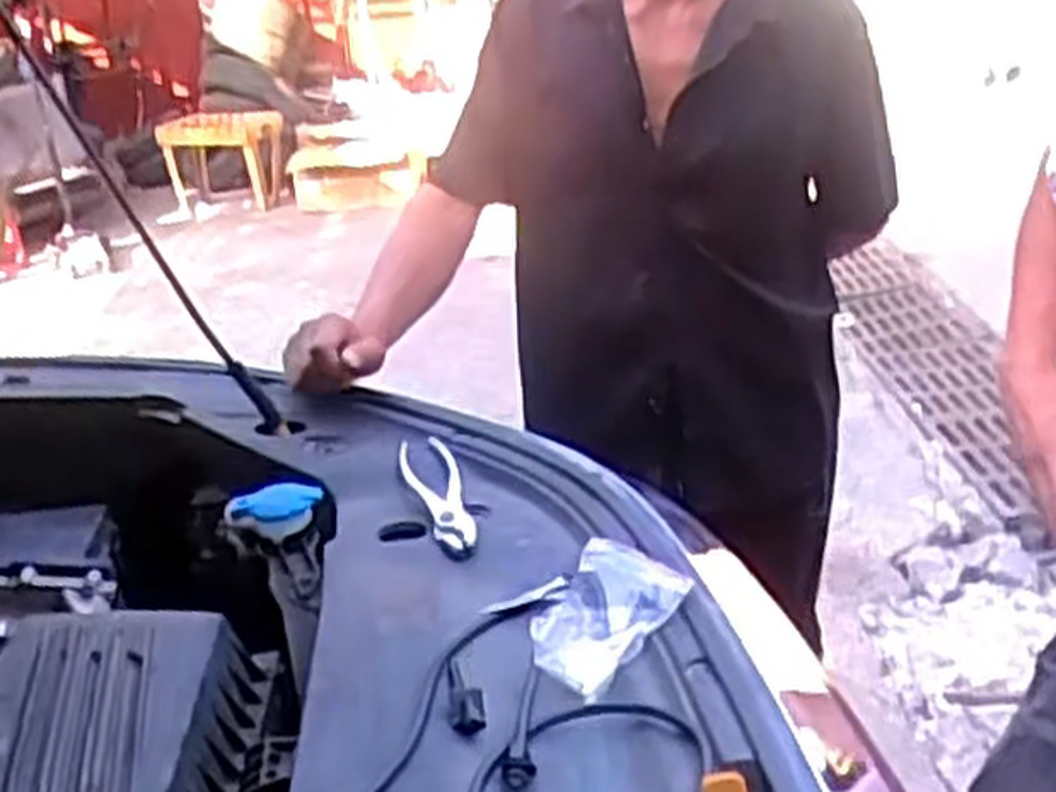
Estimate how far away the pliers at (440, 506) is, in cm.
105.3
